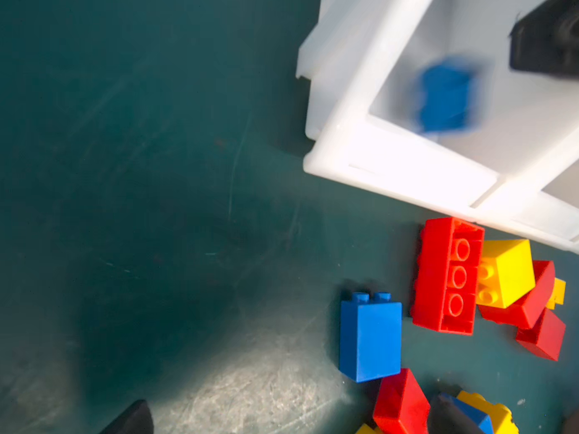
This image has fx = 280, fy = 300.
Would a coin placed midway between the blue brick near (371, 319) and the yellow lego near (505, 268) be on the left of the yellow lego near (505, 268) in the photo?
yes
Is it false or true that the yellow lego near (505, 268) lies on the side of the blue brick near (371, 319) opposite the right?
false
